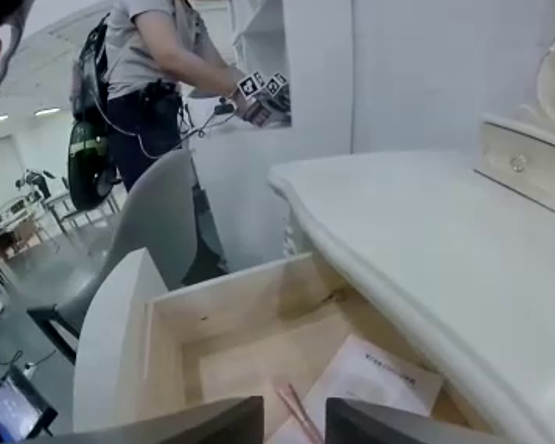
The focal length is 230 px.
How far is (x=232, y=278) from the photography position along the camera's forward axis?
23.9 centimetres

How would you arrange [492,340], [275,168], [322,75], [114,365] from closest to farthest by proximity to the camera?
[492,340] → [114,365] → [275,168] → [322,75]

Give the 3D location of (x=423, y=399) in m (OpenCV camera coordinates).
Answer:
(0.137, 0.158, 0.151)

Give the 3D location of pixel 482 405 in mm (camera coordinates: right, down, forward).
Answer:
(95, 78, 62)

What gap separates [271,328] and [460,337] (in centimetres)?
21.5

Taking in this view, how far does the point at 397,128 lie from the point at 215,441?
0.831m

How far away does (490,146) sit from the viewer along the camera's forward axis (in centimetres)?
27.7

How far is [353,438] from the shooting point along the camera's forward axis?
61mm

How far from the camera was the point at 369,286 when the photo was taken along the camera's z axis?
5.42 inches

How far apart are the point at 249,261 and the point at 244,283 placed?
0.819 metres

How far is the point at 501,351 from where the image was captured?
72 mm

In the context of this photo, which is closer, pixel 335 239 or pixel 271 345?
pixel 335 239

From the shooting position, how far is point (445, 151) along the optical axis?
44.4 centimetres

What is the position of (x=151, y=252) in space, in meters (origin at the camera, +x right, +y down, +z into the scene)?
(-0.237, 0.048, 0.415)

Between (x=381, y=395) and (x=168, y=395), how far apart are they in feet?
0.660

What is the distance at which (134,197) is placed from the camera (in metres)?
0.363

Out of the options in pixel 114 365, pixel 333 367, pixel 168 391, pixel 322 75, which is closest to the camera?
pixel 114 365

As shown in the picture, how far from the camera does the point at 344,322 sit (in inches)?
10.02

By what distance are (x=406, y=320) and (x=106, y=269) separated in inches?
17.32

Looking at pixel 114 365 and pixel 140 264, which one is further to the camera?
pixel 140 264

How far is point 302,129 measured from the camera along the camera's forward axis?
0.874 meters

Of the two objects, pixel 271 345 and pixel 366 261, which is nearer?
pixel 366 261

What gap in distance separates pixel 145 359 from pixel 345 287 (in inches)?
9.66
